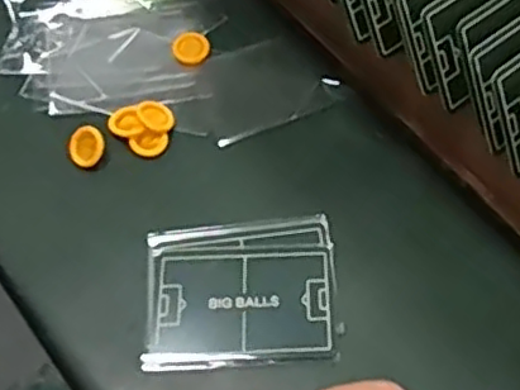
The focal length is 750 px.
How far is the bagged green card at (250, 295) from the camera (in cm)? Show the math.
Edges: (146, 293), (334, 293)
True size ≈ 8.9 cm
Size in pixels = 334 − 146 = 188 px
Distance = focal length × true size ÷ size in pixels = 750 × 8.9 ÷ 188 = 35.5 cm
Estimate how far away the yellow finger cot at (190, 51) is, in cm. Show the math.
Edges: (171, 49), (211, 49)
True size ≈ 2.3 cm
Size in pixels = 211 − 171 = 40 px
Distance = focal length × true size ÷ size in pixels = 750 × 2.3 ÷ 40 = 43.1 cm
